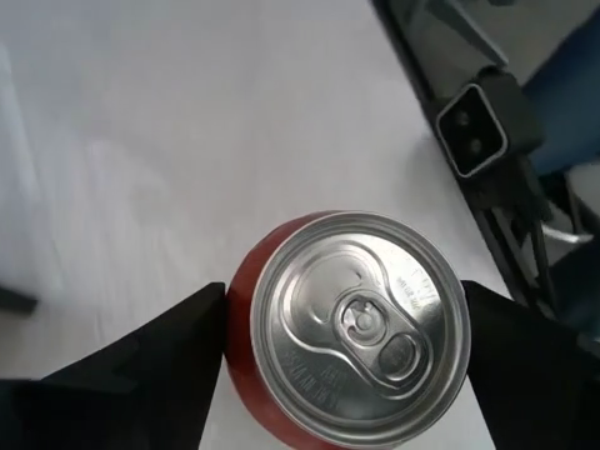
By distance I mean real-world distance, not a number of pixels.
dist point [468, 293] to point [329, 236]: 0.038 meters
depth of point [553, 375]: 0.065 meters
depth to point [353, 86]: 0.273 meters
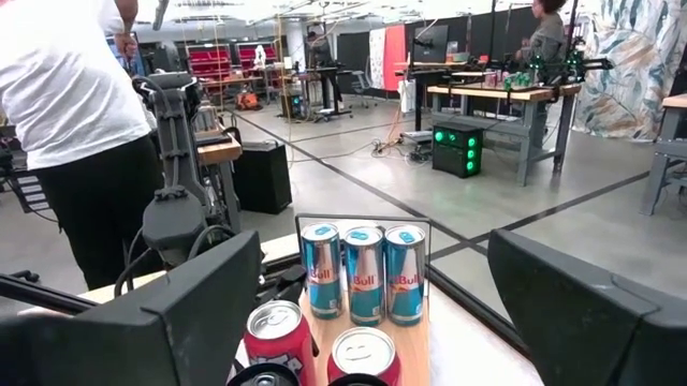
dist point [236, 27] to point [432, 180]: 3.232 meters
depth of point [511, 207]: 2.771 meters
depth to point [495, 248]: 0.102 meters
